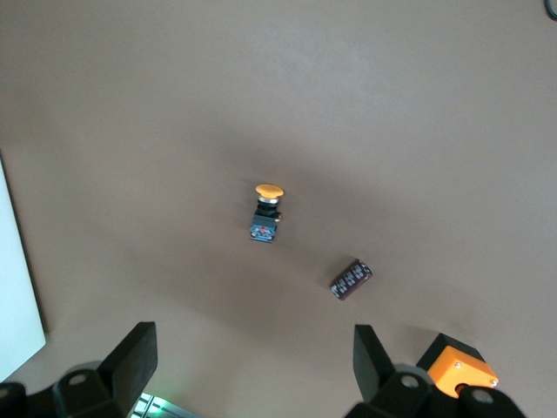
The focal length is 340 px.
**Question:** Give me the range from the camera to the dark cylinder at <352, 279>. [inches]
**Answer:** 19.6 in

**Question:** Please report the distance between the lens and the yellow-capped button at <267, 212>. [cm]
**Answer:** 48.0 cm

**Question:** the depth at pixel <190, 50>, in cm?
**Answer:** 45.2 cm

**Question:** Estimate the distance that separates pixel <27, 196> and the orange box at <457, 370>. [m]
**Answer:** 0.710 m

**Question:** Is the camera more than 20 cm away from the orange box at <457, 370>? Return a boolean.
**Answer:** true

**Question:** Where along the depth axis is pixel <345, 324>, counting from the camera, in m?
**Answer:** 0.549 m

